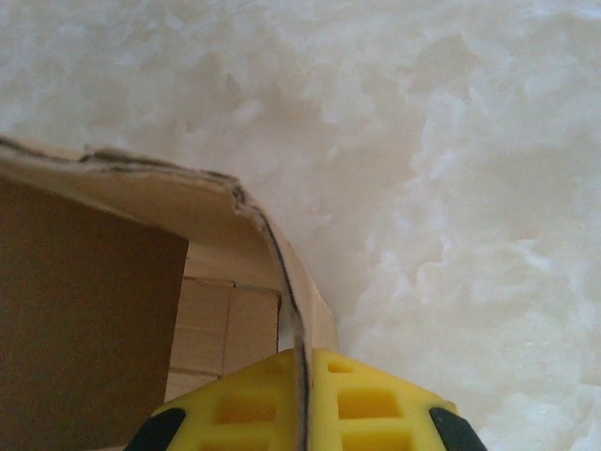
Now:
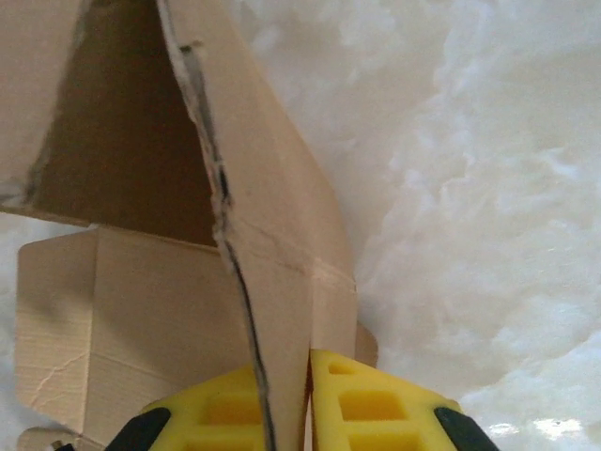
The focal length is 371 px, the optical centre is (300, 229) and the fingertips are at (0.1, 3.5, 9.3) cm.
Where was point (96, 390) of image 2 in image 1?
out of view
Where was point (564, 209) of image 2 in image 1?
[541, 302]
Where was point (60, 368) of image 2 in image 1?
out of view
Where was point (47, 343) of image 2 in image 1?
out of view
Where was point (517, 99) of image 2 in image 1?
[492, 189]
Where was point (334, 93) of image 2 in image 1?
[313, 168]
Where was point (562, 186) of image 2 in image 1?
[538, 278]
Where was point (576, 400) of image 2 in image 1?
out of view
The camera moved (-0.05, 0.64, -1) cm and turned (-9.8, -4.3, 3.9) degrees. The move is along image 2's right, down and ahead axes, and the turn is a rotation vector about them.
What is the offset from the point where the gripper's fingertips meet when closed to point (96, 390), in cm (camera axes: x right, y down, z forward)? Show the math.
Match in image 1: out of view, so can't triangulate
Depth ≈ 23.1 cm
Right of the camera ≈ -12.9 cm
Down from the camera ≈ 10.2 cm
Offset = (right, down, depth) - fingertips = (-12.9, 10.2, 23.1) - (0.1, 3.5, 9.3) = (-13.0, 6.7, 13.8) cm
Would closing now pinch that exact spot? no
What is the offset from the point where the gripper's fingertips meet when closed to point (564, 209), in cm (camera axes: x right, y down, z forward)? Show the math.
Match in image 1: (541, 302)
Lens distortion: small, but there's too little parallax to triangulate reliably
Depth ≈ 16.8 cm
Right of the camera = (x - centre x) · depth / focal length = (564 - 300) · 16.8 / 371 = 12.0 cm
Down from the camera = (y - centre y) · depth / focal length = (209 - 229) · 16.8 / 371 = -0.9 cm
Offset = (right, down, depth) - fingertips = (12.0, -0.9, 16.8) - (0.1, 3.5, 9.3) = (11.9, -4.4, 7.5) cm
Would closing now pinch that exact spot? no
